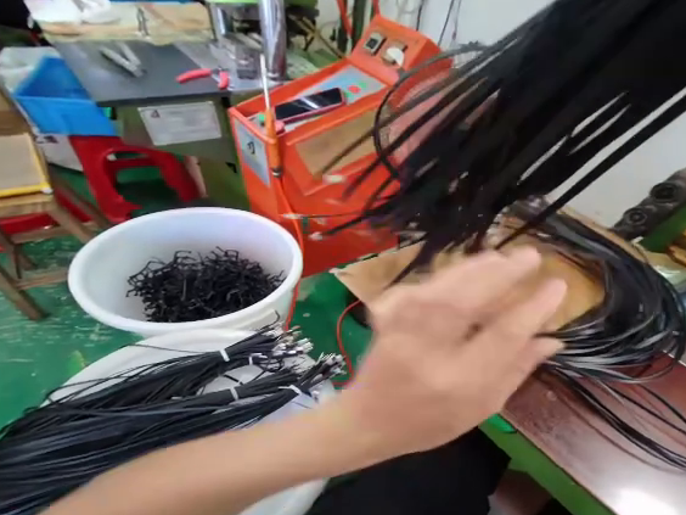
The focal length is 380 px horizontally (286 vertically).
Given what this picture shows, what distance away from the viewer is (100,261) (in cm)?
97.9

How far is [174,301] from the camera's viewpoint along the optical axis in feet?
3.34

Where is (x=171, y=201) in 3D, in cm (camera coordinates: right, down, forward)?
(-75.4, -32.3, 185.7)

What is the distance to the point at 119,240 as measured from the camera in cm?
106.6

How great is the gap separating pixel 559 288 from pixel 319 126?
31.88 inches

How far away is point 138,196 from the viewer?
187.3cm

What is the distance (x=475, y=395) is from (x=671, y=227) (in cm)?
61.8

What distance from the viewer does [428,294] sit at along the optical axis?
0.532 ft

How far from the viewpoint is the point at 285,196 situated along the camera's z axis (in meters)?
0.96

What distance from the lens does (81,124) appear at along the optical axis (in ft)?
4.44

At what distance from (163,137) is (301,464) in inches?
37.53

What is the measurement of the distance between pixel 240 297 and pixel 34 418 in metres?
0.49

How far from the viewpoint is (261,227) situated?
1.19m

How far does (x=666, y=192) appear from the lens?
19.70 inches

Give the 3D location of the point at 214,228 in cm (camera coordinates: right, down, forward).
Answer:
(-36.9, -10.8, 118.7)

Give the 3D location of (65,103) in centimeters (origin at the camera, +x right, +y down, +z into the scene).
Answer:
(-79.3, -58.1, 127.9)
